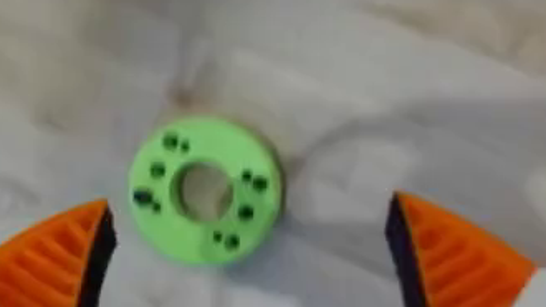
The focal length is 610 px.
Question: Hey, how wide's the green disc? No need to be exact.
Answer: ~88 millimetres

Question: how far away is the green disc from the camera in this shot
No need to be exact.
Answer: ~344 millimetres

